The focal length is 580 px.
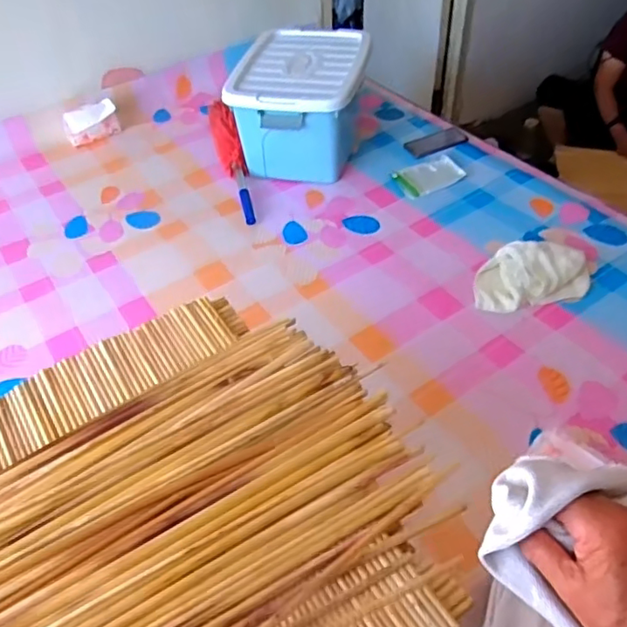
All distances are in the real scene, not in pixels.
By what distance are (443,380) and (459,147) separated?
70.2cm

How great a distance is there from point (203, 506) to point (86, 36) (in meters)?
1.573

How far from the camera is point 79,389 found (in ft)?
2.285

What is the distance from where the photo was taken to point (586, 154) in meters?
2.227

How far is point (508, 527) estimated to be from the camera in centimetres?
36.5

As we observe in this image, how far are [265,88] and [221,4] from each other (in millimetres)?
647

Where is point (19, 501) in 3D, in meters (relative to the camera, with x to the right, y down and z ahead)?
(-0.300, 0.192, 0.594)

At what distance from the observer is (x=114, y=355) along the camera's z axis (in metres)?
0.726

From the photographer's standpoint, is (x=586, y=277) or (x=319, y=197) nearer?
(x=586, y=277)

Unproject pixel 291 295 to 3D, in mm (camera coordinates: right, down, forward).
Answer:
(-46, -37, 1191)

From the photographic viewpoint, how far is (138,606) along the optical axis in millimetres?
522

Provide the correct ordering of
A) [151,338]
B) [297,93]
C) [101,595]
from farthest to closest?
1. [297,93]
2. [151,338]
3. [101,595]

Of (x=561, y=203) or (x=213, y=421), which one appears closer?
(x=213, y=421)

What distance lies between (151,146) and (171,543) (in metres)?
1.237

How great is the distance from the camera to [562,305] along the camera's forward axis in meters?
1.098

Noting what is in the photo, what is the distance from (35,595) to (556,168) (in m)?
2.348

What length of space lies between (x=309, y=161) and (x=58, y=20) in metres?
0.873

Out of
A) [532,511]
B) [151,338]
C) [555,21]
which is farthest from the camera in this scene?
[555,21]

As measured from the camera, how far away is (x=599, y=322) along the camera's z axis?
107.9 cm

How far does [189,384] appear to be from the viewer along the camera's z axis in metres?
0.684

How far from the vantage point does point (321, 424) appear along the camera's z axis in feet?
2.078

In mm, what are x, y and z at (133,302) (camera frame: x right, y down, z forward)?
(-366, -22, 1183)

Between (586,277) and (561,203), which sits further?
(561,203)
